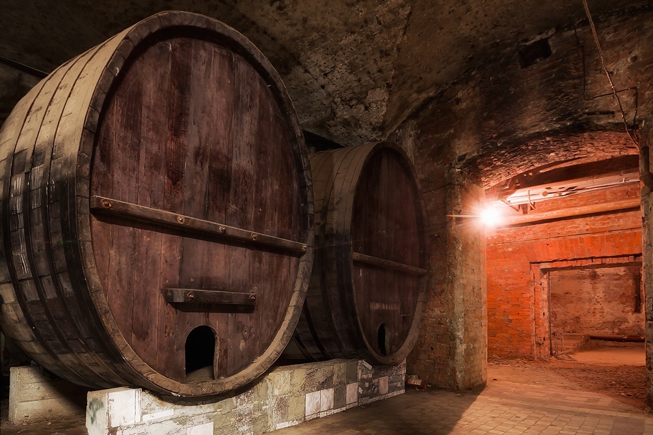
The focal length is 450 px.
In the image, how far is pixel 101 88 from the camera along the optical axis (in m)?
1.82

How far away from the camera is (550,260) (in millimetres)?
8062

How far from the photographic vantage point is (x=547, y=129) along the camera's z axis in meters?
4.46

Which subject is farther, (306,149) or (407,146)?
(407,146)

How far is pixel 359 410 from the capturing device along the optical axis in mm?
3484

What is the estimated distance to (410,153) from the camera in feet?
18.1

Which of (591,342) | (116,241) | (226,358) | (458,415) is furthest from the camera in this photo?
(591,342)

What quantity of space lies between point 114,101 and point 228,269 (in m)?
1.00

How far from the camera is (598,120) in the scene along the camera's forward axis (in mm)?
4230

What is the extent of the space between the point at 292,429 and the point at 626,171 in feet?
19.7

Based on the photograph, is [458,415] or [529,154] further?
[529,154]

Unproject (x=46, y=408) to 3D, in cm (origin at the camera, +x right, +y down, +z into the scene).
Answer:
(-163, 111, 263)

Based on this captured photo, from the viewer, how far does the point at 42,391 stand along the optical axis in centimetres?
263

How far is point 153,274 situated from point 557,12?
4.31 m

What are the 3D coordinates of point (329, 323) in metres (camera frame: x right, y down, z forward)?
(0.02, 0.76, 3.23)

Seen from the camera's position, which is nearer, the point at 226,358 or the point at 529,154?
the point at 226,358

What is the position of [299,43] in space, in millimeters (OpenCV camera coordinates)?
(-244, -1578, 4098)

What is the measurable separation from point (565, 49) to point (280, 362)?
3.97 meters

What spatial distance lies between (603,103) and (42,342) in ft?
15.4

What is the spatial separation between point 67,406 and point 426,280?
3.10 m

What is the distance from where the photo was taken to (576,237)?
7.74m

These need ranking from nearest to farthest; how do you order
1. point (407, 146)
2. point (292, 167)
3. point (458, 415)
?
point (292, 167), point (458, 415), point (407, 146)

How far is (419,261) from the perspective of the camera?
443 centimetres
